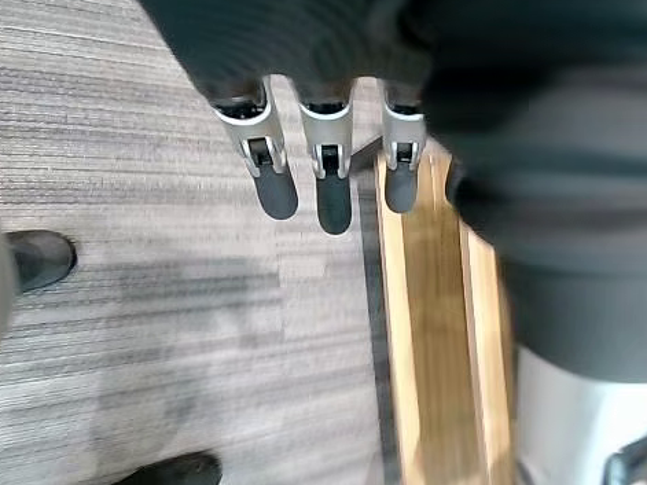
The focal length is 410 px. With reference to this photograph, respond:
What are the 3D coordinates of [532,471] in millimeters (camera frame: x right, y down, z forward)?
(43, 47, 76)

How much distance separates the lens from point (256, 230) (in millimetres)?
577

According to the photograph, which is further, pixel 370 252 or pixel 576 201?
pixel 370 252

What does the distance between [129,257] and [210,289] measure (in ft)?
0.33

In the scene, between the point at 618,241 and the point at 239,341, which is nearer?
the point at 618,241

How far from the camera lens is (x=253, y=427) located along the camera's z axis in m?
0.55

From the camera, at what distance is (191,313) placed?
0.54 m

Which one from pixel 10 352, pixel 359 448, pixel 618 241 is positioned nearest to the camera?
pixel 618 241

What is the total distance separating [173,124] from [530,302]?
1.832ft

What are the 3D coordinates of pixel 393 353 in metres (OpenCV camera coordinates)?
(0.096, 0.151, 0.538)

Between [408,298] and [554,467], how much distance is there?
18.85 inches

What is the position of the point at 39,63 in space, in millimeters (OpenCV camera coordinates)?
(-312, -196, 508)

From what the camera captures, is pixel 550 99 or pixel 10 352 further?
pixel 10 352

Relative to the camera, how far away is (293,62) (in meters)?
0.08

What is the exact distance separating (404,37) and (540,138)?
0.097ft

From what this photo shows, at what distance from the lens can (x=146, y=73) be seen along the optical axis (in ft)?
1.79

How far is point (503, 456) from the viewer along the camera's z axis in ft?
1.16

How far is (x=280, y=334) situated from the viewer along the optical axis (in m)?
0.58

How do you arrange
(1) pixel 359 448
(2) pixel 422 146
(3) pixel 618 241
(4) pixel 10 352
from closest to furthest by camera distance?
(3) pixel 618 241, (2) pixel 422 146, (4) pixel 10 352, (1) pixel 359 448

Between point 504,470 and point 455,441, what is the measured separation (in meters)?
0.20

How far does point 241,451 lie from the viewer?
544 millimetres

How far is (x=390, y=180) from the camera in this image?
0.18 m

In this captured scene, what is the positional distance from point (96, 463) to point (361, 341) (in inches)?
14.45
